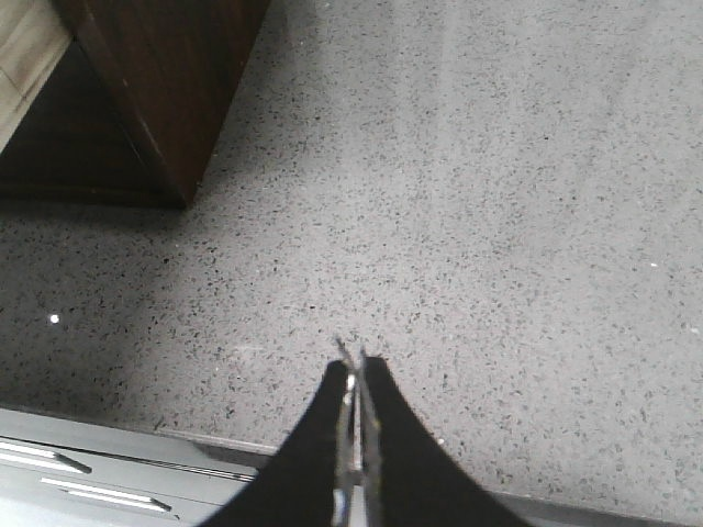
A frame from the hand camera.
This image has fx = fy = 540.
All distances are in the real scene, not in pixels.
(1) Between the point at (x=215, y=180) and the point at (x=235, y=209), what's the distance?
Solution: 2.8 centimeters
(2) What is the distance between the camera and the point at (x=316, y=394)?
Solution: 9.7 centimeters
(3) Does the point at (x=237, y=410) sit beyond the 20 centimeters mark from the camera?
Solution: Yes
(4) How far is the point at (x=526, y=459) from me, looking through this camera?
Solution: 23.4 centimeters
(5) Guess how far the point at (x=235, y=209) is from the lens.
Solution: 32.2 centimeters
(6) Distance of the point at (x=316, y=394) relative to the point at (x=655, y=35)?
Solution: 40.5 centimeters
(7) How much extra depth does the point at (x=655, y=35) have over the point at (x=215, y=180)?
Solution: 5.1 centimeters
